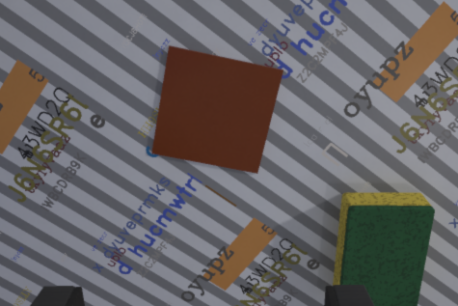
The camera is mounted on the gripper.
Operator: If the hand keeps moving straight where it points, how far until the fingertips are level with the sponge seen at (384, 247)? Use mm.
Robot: 238 millimetres
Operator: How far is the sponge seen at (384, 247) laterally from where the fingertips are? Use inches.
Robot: Right: 5.0 inches
